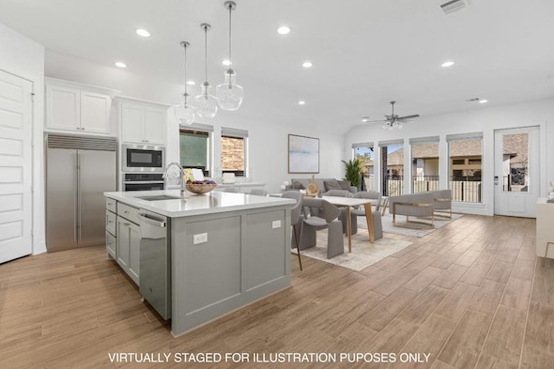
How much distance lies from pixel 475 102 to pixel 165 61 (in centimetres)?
732

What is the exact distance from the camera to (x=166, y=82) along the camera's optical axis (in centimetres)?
510

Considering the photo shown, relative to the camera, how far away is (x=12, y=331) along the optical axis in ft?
6.03

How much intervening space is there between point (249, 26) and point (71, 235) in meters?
3.91

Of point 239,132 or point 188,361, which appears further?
point 239,132

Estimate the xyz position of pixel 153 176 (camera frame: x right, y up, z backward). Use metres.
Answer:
(-2.25, 0.14, -4.68)

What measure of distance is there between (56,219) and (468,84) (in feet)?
25.1

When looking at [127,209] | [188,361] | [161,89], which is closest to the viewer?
[188,361]

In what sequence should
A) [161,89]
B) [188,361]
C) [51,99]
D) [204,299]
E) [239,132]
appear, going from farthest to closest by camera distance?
[239,132] > [161,89] > [51,99] > [204,299] > [188,361]

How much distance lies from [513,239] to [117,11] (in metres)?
6.69

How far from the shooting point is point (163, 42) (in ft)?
11.5

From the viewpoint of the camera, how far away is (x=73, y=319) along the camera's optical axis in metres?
2.01

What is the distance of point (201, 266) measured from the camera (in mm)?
1927

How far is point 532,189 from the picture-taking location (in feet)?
22.1

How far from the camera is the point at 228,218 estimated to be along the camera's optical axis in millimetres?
2074

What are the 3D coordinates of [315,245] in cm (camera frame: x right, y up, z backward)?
(60, -95, -412)

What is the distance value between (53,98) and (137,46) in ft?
4.89

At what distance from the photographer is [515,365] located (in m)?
1.61

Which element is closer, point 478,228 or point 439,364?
point 439,364

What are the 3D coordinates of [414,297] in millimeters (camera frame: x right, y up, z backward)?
(1260, -1033, -2454)

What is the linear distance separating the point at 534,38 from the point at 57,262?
683cm

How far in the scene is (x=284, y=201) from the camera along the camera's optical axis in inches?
97.6

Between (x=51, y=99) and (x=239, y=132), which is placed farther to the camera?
(x=239, y=132)
